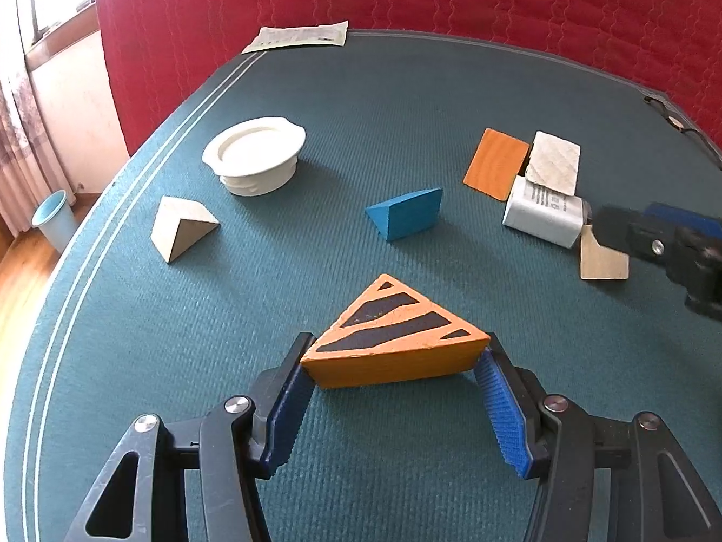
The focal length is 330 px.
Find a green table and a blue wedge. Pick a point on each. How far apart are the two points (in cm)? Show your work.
Green table: pixel (126, 359), depth ≈ 11.2 cm
Blue wedge: pixel (405, 212), depth ≈ 15.7 cm
Gap in the image plane ≈ 14.9 cm
Depth gap = 15.7 − 11.2 = 4.5 cm
Distance = √(gap in the image plane² + depth gap²) = √(14.9² + 4.5²) = 15.6 cm
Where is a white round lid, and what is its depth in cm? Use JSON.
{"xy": [253, 153], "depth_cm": 18.0}
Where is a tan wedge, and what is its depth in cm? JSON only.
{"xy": [181, 228], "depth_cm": 14.6}
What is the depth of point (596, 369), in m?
0.128
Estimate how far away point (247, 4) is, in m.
0.407
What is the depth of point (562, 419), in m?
0.068
